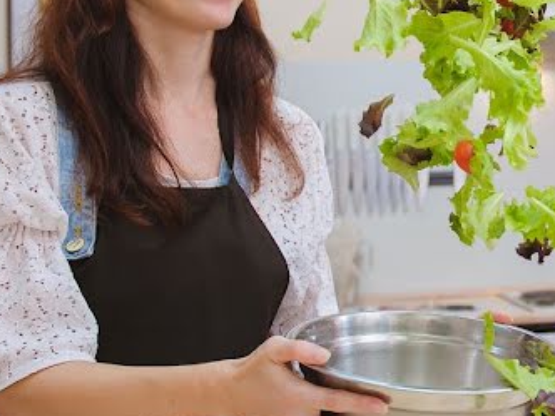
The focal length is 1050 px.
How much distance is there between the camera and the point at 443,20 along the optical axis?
81cm

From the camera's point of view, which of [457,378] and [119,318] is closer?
[457,378]

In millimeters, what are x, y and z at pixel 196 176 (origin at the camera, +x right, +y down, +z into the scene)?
(-96, -39, 1305)

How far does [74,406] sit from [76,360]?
46 millimetres

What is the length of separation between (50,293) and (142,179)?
20 centimetres

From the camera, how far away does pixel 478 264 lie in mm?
3265

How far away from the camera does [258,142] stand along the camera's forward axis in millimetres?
1333

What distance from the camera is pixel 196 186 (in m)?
1.29

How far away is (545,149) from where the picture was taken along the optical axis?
327cm

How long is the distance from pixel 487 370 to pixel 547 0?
12.7 inches

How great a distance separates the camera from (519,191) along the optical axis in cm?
331

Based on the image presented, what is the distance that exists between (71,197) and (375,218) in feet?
6.93

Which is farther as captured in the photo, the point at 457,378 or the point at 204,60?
the point at 204,60

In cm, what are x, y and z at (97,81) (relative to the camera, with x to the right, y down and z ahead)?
(-20, -15, 126)

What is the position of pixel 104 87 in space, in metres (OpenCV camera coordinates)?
(-0.20, -0.14, 1.26)

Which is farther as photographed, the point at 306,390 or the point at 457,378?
the point at 457,378

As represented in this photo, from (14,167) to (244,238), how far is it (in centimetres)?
29

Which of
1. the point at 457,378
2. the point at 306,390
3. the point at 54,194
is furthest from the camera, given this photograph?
the point at 54,194

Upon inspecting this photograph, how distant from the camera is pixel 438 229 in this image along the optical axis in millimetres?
3244

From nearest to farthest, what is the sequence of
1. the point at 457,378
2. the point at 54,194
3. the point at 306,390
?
the point at 306,390 < the point at 457,378 < the point at 54,194

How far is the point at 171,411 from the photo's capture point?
3.16 feet

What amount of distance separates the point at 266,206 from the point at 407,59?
6.72ft

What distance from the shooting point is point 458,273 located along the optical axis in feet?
10.7
